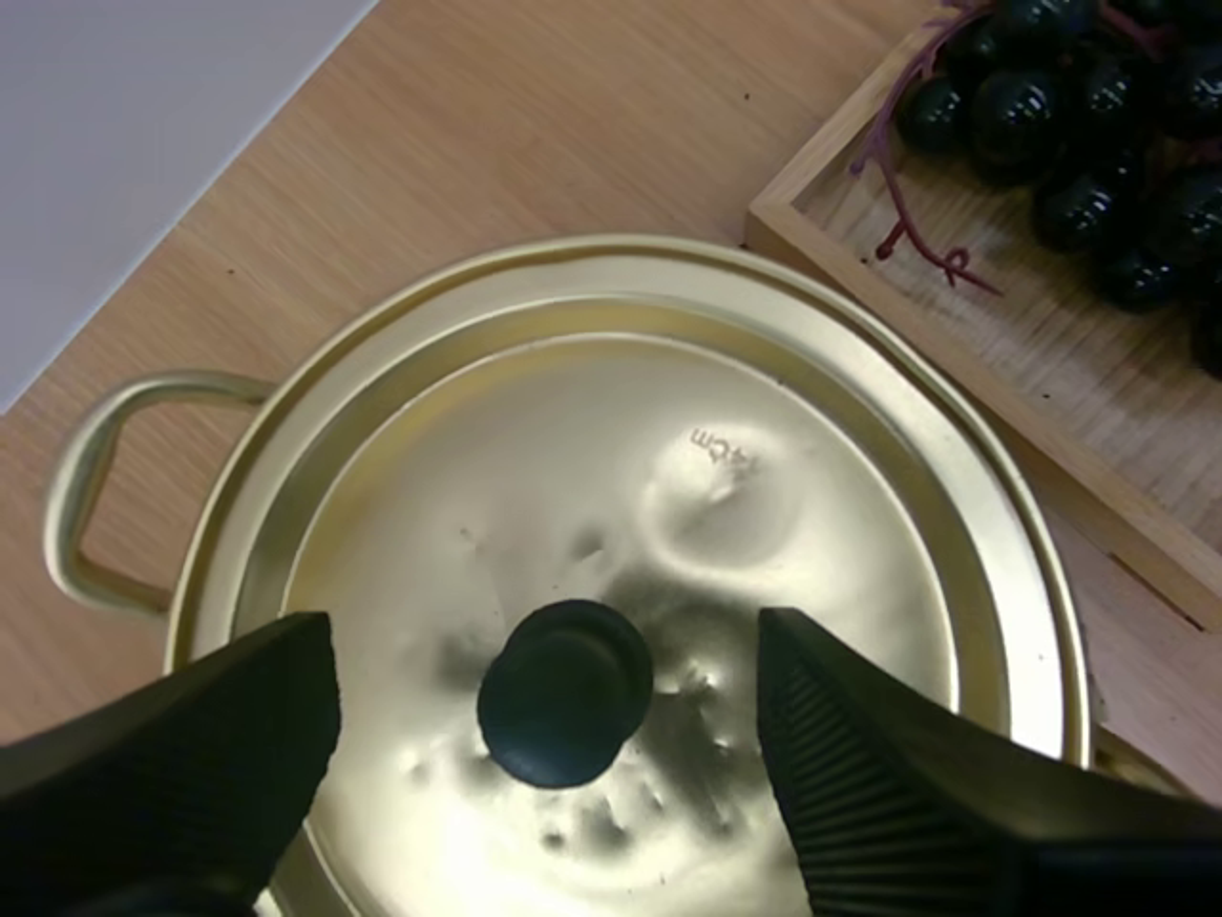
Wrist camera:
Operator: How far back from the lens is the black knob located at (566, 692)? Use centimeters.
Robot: Approximately 11 centimeters.
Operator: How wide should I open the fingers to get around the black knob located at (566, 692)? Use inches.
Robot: Approximately 1 inch.
